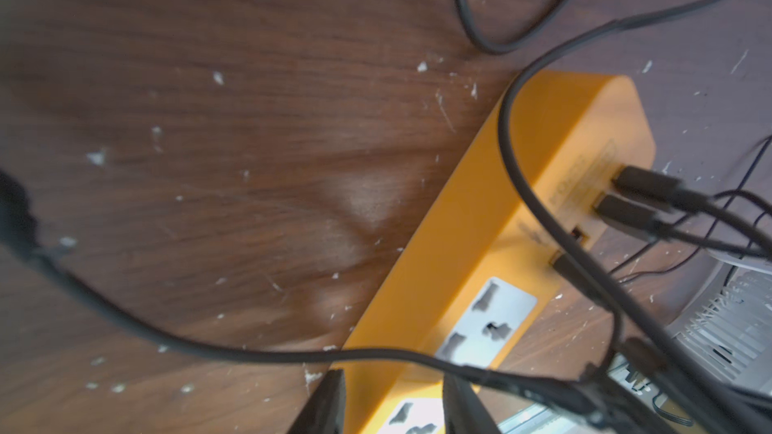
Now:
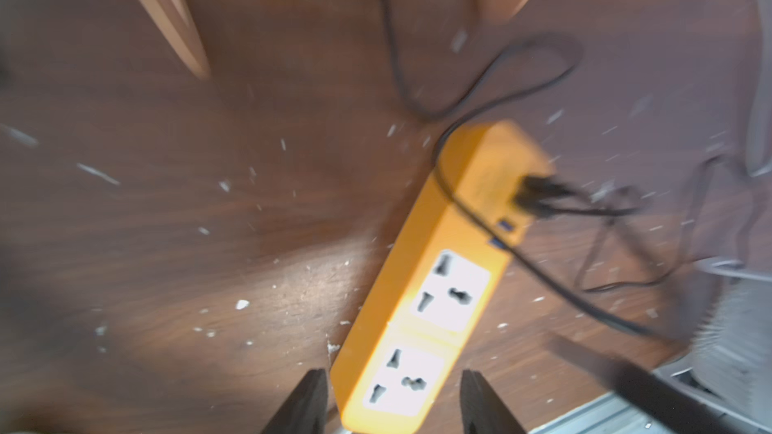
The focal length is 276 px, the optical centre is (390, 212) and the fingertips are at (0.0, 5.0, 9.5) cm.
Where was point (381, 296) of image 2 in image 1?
[386, 325]
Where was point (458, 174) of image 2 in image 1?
[538, 162]
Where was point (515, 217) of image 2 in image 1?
[588, 227]
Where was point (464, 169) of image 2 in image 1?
[551, 155]
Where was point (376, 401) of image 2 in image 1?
out of view
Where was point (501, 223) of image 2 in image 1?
[571, 237]
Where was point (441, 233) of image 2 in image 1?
[492, 256]
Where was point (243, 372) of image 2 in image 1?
[181, 423]
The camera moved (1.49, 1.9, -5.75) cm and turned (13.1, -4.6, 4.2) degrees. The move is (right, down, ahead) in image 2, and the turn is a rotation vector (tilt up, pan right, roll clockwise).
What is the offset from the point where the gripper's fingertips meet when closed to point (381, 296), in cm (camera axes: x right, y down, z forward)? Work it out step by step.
Same point in image 1: (386, 325)
Lens distortion: small
Corrected for the turn = (386, 325) rotated by (-13.1, 4.6, -4.2) degrees = (421, 408)
Shift in y = 408 − 296 = 112 px
Pixels from centre = 408 − 212 = 196 px
Depth = (focal length × move down − pixels from centre × move ahead) / shift = (276 × 1.9 − 196 × (-5.75)) / 112 = (524.4 − (-1127)) / 112 = 1651.4 / 112 = 14.7 cm
Right of the camera ≈ -0.5 cm
Down from the camera ≈ 4.1 cm
From the fingertips = (right, down, depth) − fingertips = (-0.5, 4.1, 14.7) − (0.0, 5.0, 9.5) = (-0.5, -0.9, 5.2) cm
Is that point where the fingertips would close? no
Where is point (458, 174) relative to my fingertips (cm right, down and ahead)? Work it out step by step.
Same point in image 1: (538, 162)
Lens distortion: small
Corrected for the turn = (538, 162) rotated by (-13.1, 4.6, -4.2) degrees = (563, 213)
Shift in x = 563 − 458 = 105 px
Pixels from centre = 563 − 390 = 173 px
Depth = (focal length × move right − pixels from centre × move ahead) / shift = (276 × 1.49 − 173 × (-5.75)) / 105 = (411.24 − (-994.75)) / 105 = 1405.99 / 105 = 13.4 cm
Right of the camera = (x − centre x) × depth / focal length = (458 − 390) × 13.4 / 276 = 3.3 cm
Down from the camera = (y − centre y) × depth / focal length = (174 − 212) × 13.4 / 276 = -1.8 cm
From the fingertips = (right, down, depth) − fingertips = (3.3, -1.8, 13.4) − (0.0, 5.0, 9.5) = (3.3, -6.8, 3.9) cm
Is that point where the fingertips would close? no
